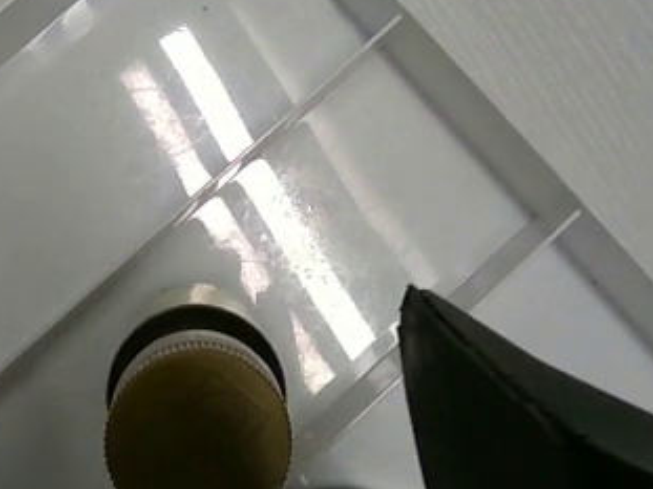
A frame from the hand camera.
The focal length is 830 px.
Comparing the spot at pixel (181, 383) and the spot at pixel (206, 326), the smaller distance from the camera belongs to the spot at pixel (181, 383).
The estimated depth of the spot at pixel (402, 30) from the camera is 259 millimeters.
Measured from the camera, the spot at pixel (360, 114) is 279 millimeters away.
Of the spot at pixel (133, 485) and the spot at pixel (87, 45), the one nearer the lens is the spot at pixel (133, 485).
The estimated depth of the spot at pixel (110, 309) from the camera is 263 millimeters.
